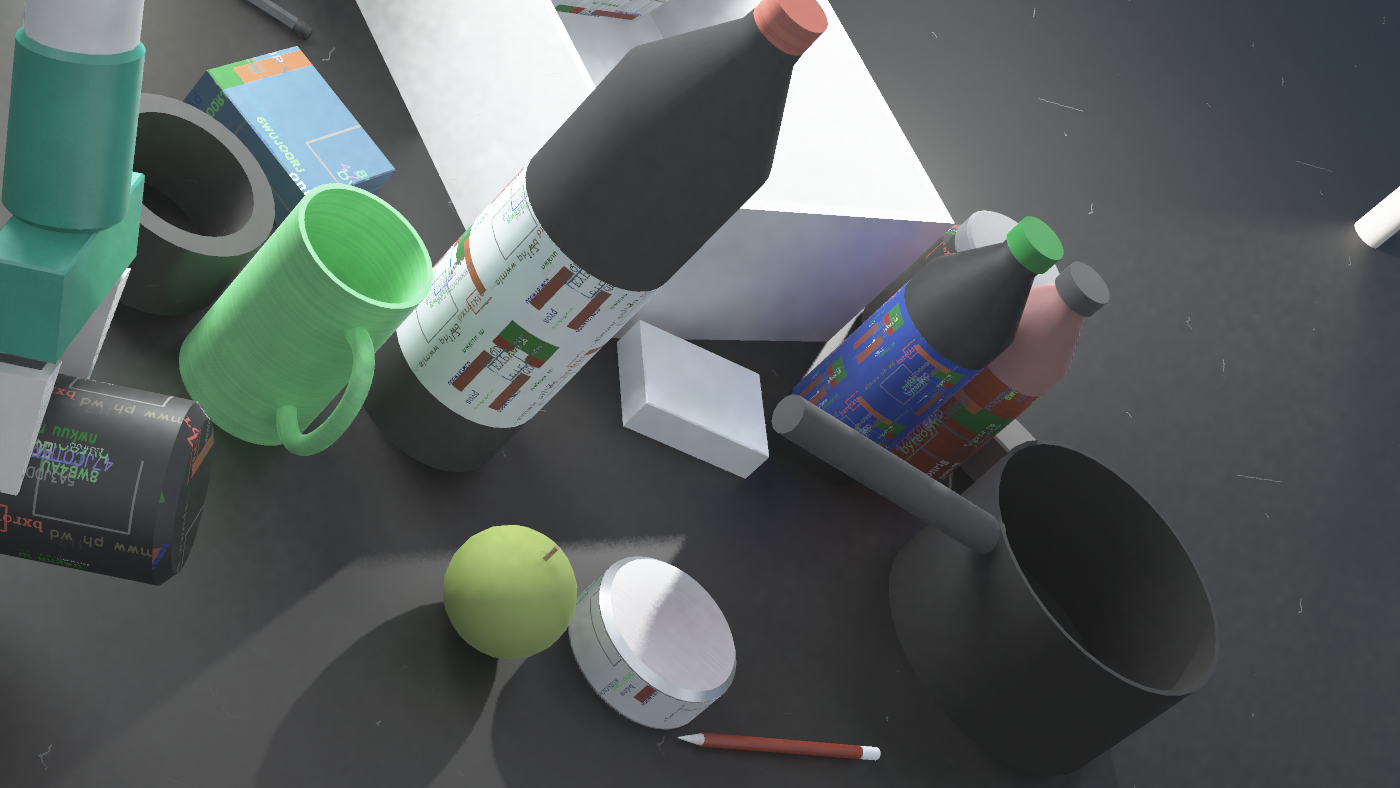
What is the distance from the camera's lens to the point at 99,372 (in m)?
1.232

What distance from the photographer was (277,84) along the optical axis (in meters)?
1.395

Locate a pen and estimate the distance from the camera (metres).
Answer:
[783, 746], 1.367 metres

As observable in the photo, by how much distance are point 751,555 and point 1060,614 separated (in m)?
0.245

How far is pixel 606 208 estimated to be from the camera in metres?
1.221

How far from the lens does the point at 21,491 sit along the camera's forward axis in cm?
103.3

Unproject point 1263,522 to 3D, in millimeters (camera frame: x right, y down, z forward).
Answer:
(391, 89, 1839)

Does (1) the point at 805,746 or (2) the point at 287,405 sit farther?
(1) the point at 805,746

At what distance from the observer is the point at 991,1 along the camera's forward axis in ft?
6.768

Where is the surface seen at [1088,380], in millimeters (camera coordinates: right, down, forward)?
(264, -9, 1804)

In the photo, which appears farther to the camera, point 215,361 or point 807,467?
point 807,467

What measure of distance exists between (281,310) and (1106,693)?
1.680 feet

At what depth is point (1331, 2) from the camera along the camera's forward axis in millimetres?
2527

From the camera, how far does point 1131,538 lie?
1574mm

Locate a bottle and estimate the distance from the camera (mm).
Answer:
(588, 233), 1231 mm

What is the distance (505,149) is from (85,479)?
467 millimetres

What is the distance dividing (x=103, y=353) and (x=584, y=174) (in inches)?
9.49

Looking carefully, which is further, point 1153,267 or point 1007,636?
point 1153,267

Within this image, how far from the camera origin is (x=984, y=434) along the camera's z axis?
1558mm
